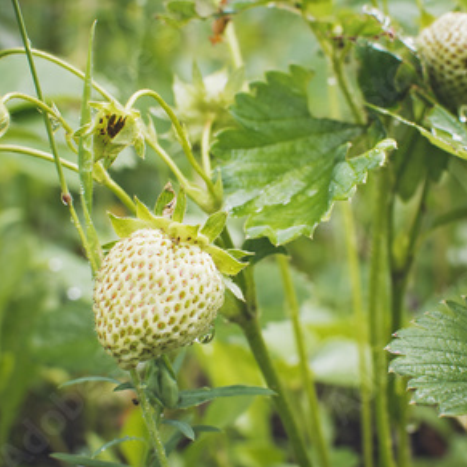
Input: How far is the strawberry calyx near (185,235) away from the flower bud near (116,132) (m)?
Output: Roughly 0.021 m in a straight line.
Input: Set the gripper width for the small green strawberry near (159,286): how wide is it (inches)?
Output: 0.8 in
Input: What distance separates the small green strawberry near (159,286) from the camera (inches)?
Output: Approximately 6.3 in.
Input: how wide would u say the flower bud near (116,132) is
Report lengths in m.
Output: 0.010 m
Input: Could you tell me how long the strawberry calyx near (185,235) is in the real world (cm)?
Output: It's 2.4 cm long.
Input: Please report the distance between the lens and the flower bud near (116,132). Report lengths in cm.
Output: 16.7 cm, roughly.
